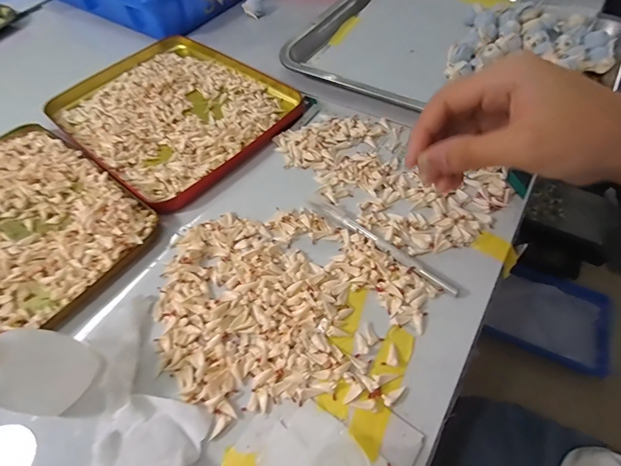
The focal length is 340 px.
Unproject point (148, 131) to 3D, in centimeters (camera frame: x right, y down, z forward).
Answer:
(-17.3, -10.8, 36.3)

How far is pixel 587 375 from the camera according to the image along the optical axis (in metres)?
0.87

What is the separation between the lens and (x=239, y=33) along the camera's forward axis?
0.50m

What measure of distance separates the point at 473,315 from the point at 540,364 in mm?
896

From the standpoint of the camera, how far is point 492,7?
0.42 meters

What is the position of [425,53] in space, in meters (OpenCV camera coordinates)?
(0.140, -0.218, 0.417)

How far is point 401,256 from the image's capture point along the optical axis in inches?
10.38

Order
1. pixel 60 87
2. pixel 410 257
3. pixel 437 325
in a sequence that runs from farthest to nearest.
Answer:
1. pixel 60 87
2. pixel 410 257
3. pixel 437 325

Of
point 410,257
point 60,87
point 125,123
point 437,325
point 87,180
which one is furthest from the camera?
point 60,87

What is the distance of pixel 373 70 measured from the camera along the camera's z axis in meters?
0.42

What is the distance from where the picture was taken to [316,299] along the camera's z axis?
246 mm

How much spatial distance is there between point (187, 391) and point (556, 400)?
3.416 ft

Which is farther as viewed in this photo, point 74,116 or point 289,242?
point 74,116

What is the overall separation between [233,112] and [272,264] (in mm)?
194

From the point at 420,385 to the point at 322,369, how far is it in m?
0.06

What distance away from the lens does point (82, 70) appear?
0.53 meters

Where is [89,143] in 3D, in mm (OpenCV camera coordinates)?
(-228, -92, 353)

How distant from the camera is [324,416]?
0.679 feet

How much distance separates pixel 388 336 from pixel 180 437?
0.478 ft

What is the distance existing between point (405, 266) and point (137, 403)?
0.20 metres

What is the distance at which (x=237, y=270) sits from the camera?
265 mm

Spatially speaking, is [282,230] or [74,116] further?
[74,116]

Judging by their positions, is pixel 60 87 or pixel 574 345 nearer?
pixel 60 87
